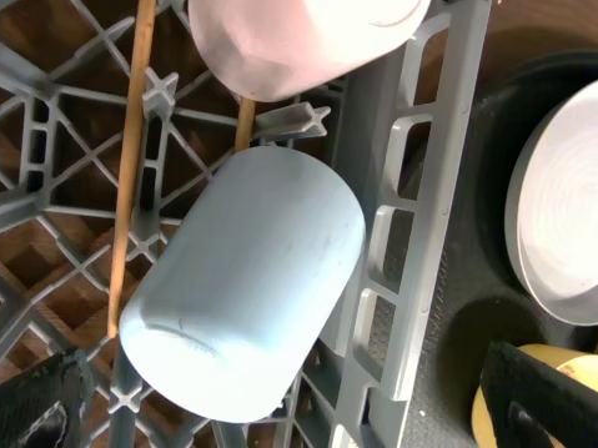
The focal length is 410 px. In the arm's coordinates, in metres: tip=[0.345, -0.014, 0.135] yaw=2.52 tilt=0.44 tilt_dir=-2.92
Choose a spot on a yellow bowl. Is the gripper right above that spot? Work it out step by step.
Yellow bowl: pixel (592, 368)
Where the gripper would land: (262, 330)
Error right in the image: about 0.261 m
Error up in the image: about -0.091 m
Image right, in the arm's axes = (cos(yaw), sin(yaw)) = (cos(2.52), sin(2.52)) = (-0.813, 0.582)
Image up, in the arm's axes = (-sin(yaw), cos(yaw)) = (-0.582, -0.813)
Move = error right * image right + error up * image up = 0.261 * (-0.813, 0.582) + (-0.091) * (-0.582, -0.813) = (-0.159, 0.226) m
Target = tip + move = (0.345, -0.014) + (-0.159, 0.226) = (0.186, 0.212) m
Distance to move = sqrt((-0.159)^2 + 0.226^2) = 0.276 m
Lined up (within 0.02 m)? 0.276 >= 0.02, so no
